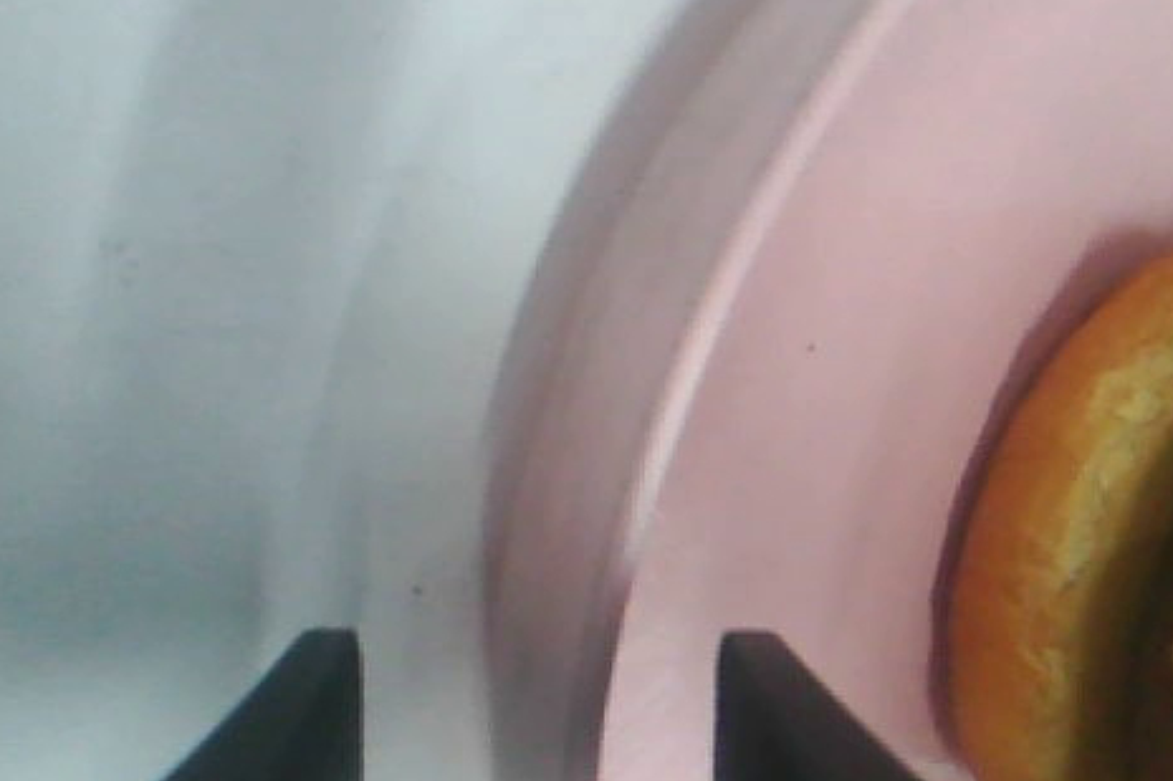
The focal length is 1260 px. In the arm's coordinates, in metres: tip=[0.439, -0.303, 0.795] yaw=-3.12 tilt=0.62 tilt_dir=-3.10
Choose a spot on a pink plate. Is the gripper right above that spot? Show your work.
Pink plate: pixel (850, 342)
Going straight down, the gripper lands at: (374, 581)
Error right in the image ≈ 0.071 m
Error up in the image ≈ 0.017 m
Image right, in the arm's axes = (cos(yaw), sin(yaw)) = (cos(-3.12), sin(-3.12)) = (-1.000, -0.022)
Image up, in the arm's axes = (-sin(yaw), cos(yaw)) = (0.022, -1.000)
Move = error right * image right + error up * image up = 0.071 * (-1.000, -0.022) + 0.017 * (0.022, -1.000) = (-0.071, -0.019) m
New position = tip + move = (0.439, -0.303) + (-0.071, -0.019) = (0.368, -0.322) m
Distance to move = sqrt((-0.071)^2 + (-0.019)^2) = 0.073 m
Lined up (within 0.02 m)? 0.073 >= 0.02, so no
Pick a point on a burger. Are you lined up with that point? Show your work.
Burger: pixel (1148, 595)
Going straight down, the gripper lands at: (374, 581)
Error right in the image ≈ 0.103 m
Error up in the image ≈ -0.017 m
Image right, in the arm's axes = (cos(yaw), sin(yaw)) = (cos(-3.12), sin(-3.12)) = (-1.000, -0.022)
Image up, in the arm's axes = (-sin(yaw), cos(yaw)) = (0.022, -1.000)
Move = error right * image right + error up * image up = 0.103 * (-1.000, -0.022) + (-0.017) * (0.022, -1.000) = (-0.103, 0.015) m
New position = tip + move = (0.439, -0.303) + (-0.103, 0.015) = (0.336, -0.288) m
Distance to move = sqrt((-0.103)^2 + 0.015^2) = 0.104 m
Lined up (within 0.02 m)? 0.104 >= 0.02, so no
